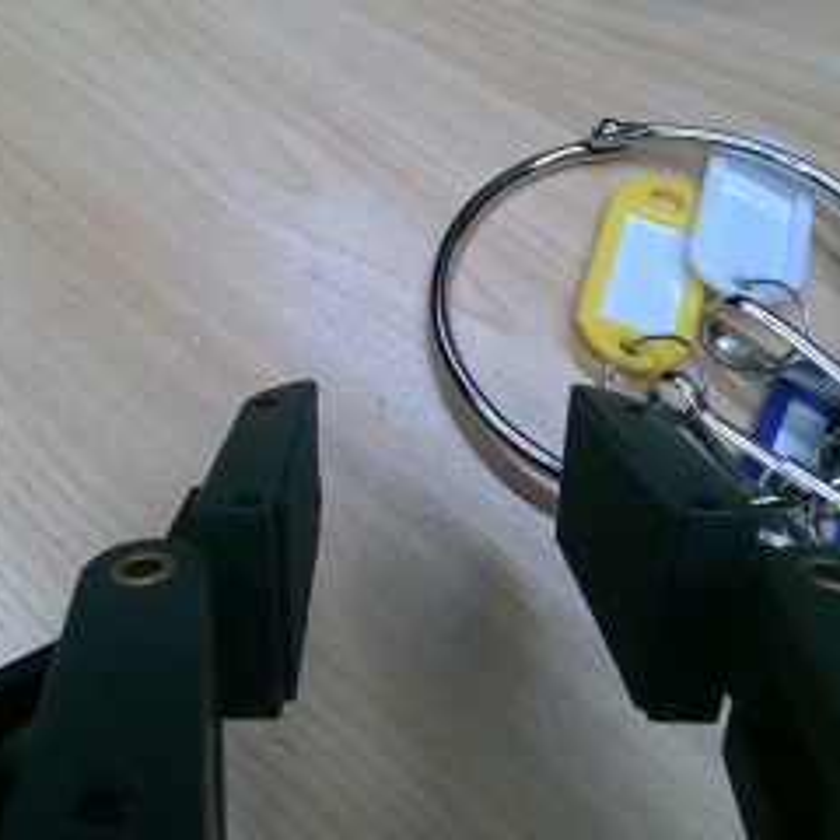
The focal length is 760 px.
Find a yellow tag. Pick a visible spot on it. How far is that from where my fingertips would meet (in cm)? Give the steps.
Where the fingertips would meet: pixel (440, 464), depth ≈ 11.2 cm
Yellow tag: pixel (642, 288), depth ≈ 14.1 cm
Ahead = object depth - fingertip depth = 14.1 - 11.2 = 2.9 cm
Right of the fingertips ≈ 4.0 cm
Down from the fingertips ≈ -3.1 cm
Total distance = √(ahead² + right² + down²) = √(2.9² + 4.0² + (-3.1)²) = 5.8 cm
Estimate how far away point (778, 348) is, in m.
0.14
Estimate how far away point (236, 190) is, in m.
0.15
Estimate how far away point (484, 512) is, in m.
0.13
